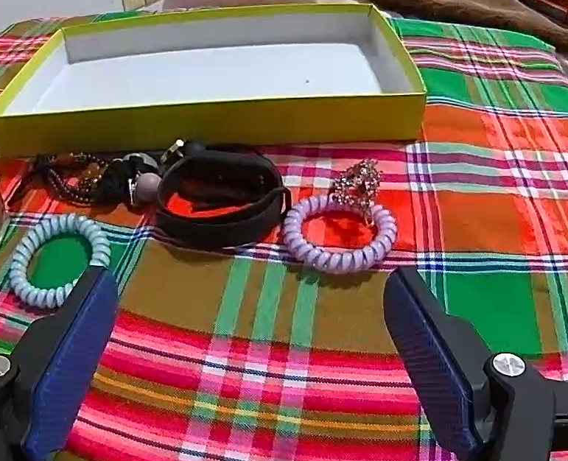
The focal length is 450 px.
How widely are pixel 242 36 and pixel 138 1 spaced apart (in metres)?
1.082

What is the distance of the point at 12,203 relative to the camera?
0.234 meters

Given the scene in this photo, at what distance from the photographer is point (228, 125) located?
251 mm

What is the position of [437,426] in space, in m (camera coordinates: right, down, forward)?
(0.031, 0.040, 0.082)

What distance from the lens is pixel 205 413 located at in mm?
158

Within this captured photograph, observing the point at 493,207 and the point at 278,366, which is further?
the point at 493,207

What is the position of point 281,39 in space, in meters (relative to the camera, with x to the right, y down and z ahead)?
(0.000, -0.160, 0.358)

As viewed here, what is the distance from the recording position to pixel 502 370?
76 millimetres

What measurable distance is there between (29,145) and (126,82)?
4.01 inches

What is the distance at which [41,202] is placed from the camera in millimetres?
236

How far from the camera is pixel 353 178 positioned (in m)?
0.233

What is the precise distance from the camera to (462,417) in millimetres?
72

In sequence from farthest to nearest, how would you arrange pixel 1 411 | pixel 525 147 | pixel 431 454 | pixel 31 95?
pixel 31 95, pixel 525 147, pixel 431 454, pixel 1 411

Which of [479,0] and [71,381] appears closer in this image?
[71,381]

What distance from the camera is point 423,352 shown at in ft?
0.307

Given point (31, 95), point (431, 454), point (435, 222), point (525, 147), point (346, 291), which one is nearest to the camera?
point (431, 454)

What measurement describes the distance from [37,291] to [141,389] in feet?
0.234

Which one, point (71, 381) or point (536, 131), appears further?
point (536, 131)

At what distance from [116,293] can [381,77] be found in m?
0.263

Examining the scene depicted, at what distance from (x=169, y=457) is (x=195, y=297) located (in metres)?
0.072

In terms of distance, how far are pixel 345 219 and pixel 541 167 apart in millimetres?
133

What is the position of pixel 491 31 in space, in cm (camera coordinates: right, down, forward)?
(20.8, -18.5, 38.1)

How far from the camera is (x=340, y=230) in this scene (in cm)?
21.8
